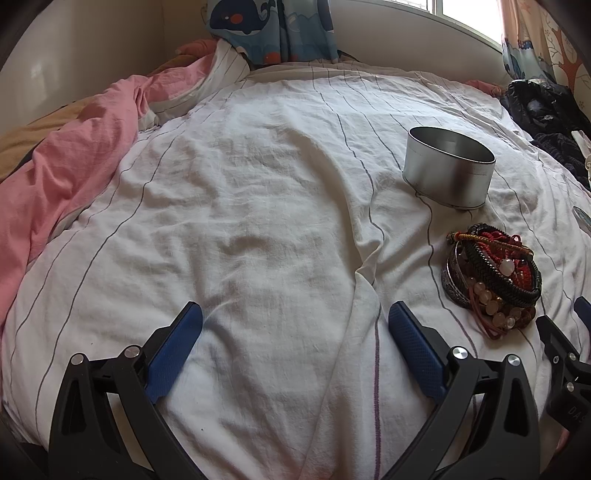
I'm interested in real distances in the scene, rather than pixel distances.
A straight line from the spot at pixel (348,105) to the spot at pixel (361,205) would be 15.2 inches long.
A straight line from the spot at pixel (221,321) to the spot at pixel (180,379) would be 1.4 inches long.
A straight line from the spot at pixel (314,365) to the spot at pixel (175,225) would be 5.4 inches long.
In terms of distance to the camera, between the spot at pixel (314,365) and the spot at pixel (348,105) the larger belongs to the spot at pixel (348,105).
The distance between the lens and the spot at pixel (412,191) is 7.4 inches.
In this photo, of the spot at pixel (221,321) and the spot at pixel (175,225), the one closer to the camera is the spot at pixel (221,321).
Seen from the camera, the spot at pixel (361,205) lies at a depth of 5.8 inches.
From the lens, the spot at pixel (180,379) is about 3.1 inches away.
